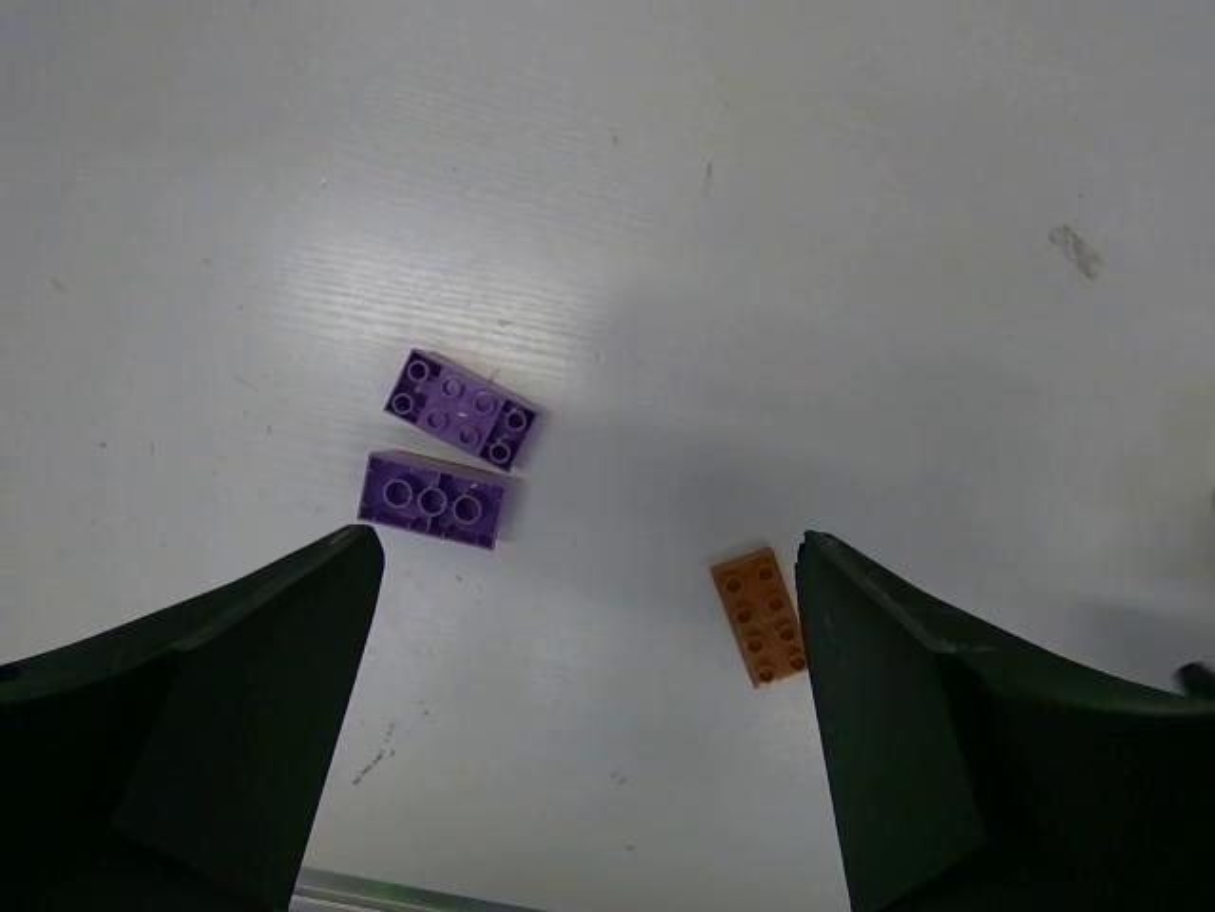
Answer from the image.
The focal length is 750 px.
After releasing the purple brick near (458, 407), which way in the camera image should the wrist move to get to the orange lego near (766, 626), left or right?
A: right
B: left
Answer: A: right
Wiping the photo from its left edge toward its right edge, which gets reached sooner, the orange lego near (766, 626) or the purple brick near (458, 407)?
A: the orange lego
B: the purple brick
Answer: B: the purple brick
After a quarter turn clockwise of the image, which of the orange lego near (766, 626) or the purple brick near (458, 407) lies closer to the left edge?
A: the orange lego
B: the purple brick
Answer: A: the orange lego
